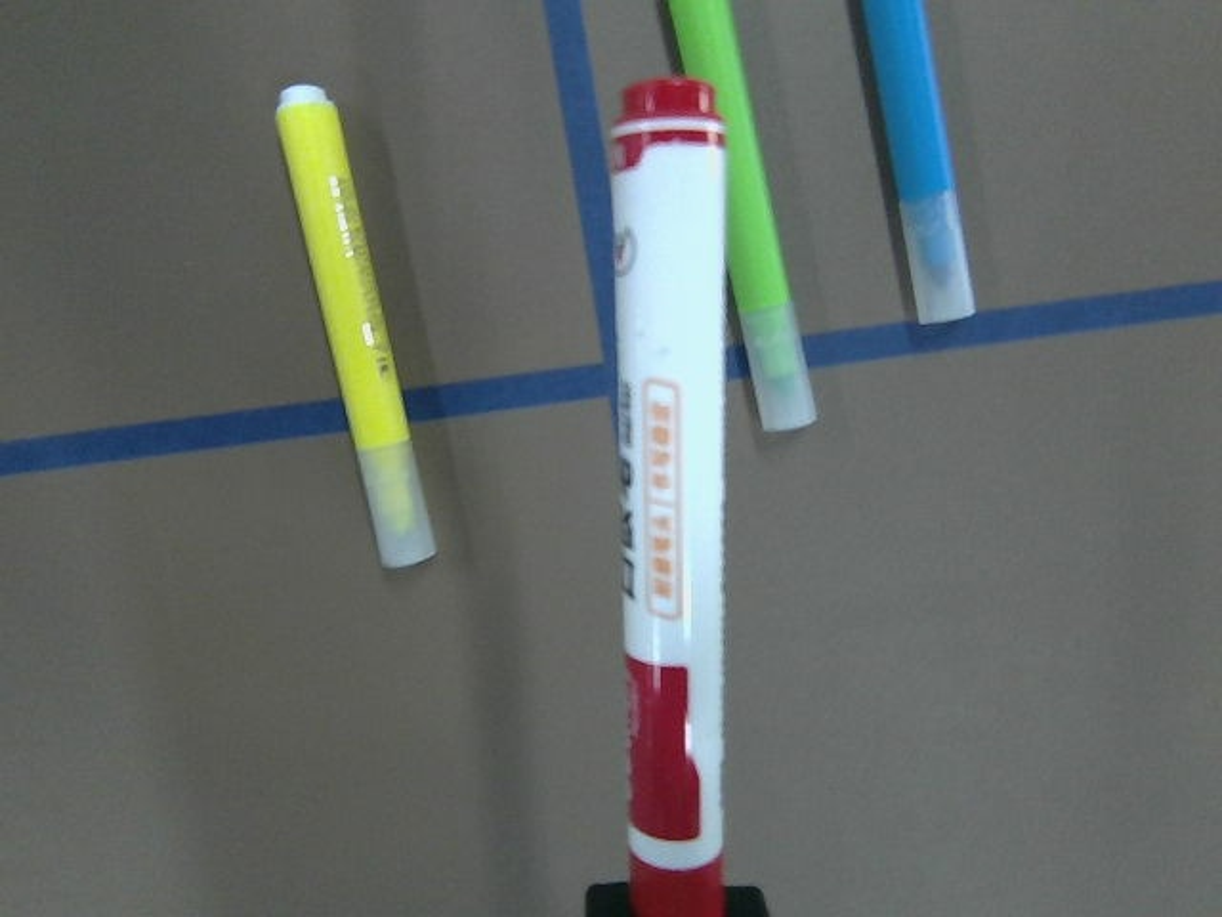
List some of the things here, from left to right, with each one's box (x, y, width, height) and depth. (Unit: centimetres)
1. yellow marker: [277, 86, 158, 481]; 23.2 cm
2. green marker: [668, 0, 147, 432]; 23.0 cm
3. blue marker: [863, 0, 113, 323]; 23.4 cm

